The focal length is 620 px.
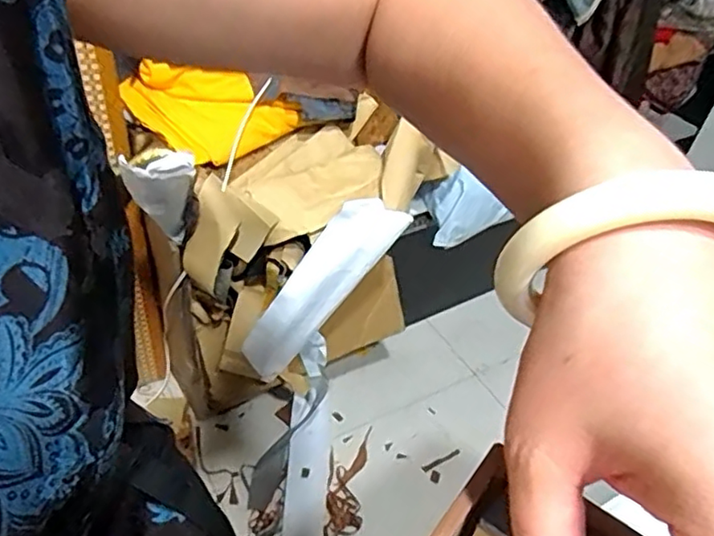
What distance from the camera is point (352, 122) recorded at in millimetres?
1028

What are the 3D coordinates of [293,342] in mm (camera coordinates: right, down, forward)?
(-100, 117, 960)

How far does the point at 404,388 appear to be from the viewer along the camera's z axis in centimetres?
131.6

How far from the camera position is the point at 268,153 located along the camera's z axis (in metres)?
1.022

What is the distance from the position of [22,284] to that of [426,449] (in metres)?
1.103

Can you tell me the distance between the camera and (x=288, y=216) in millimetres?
917

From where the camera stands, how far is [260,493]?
3.610 feet

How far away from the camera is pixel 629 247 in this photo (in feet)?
0.547

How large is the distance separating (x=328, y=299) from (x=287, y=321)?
0.232 feet

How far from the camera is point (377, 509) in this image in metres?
1.110

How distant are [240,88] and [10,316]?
2.654ft

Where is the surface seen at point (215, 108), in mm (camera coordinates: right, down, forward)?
(-217, -245, 944)

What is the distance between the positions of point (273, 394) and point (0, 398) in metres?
1.073

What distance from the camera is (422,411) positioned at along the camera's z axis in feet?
4.189

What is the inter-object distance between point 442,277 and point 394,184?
39.5cm

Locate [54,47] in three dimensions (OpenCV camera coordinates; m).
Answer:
(-0.100, -0.073, 0.201)

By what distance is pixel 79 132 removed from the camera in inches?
8.52

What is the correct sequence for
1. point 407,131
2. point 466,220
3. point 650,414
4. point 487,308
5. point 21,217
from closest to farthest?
point 650,414
point 21,217
point 407,131
point 466,220
point 487,308

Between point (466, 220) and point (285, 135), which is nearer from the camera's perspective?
point (285, 135)

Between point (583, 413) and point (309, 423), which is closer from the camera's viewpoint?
point (583, 413)

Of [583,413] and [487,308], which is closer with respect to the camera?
[583,413]

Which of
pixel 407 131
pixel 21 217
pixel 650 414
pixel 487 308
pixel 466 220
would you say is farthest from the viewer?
pixel 487 308

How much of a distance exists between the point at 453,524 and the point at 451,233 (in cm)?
97.2
